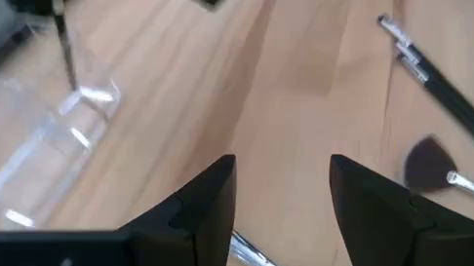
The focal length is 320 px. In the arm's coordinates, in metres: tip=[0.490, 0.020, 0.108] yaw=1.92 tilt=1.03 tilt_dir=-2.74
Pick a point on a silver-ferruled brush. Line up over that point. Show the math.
Silver-ferruled brush: pixel (258, 260)
Going straight down, the gripper lands at: (289, 259)
Error right in the image ≈ -0.019 m
Error up in the image ≈ -0.002 m
Image right, in the arm's axes = (cos(yaw), sin(yaw)) = (cos(1.92), sin(1.92)) = (-0.342, 0.940)
Image up, in the arm's axes = (-sin(yaw), cos(yaw)) = (-0.940, -0.342)
Move = error right * image right + error up * image up = -0.019 * (-0.342, 0.940) + (-0.002) * (-0.940, -0.342) = (0.008, -0.017) m
Goal = tip + move = (0.490, 0.020) + (0.008, -0.017) = (0.498, 0.003) m
Distance to move = sqrt(0.008^2 + (-0.017)^2) = 0.019 m
Lined up before the move (within 0.02 m)? 0.019 < 0.02, so yes
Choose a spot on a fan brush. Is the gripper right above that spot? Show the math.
Fan brush: pixel (426, 165)
Going straight down, the gripper lands at: (289, 259)
Error right in the image ≈ 0.100 m
Error up in the image ≈ 0.057 m
Image right, in the arm's axes = (cos(yaw), sin(yaw)) = (cos(1.92), sin(1.92)) = (-0.342, 0.940)
Image up, in the arm's axes = (-sin(yaw), cos(yaw)) = (-0.940, -0.342)
Move = error right * image right + error up * image up = 0.100 * (-0.342, 0.940) + 0.057 * (-0.940, -0.342) = (-0.088, 0.075) m
Goal = tip + move = (0.490, 0.020) + (-0.088, 0.075) = (0.402, 0.095) m
Distance to move = sqrt((-0.088)^2 + 0.075^2) = 0.116 m
Lined up (within 0.02 m)? 0.116 >= 0.02, so no
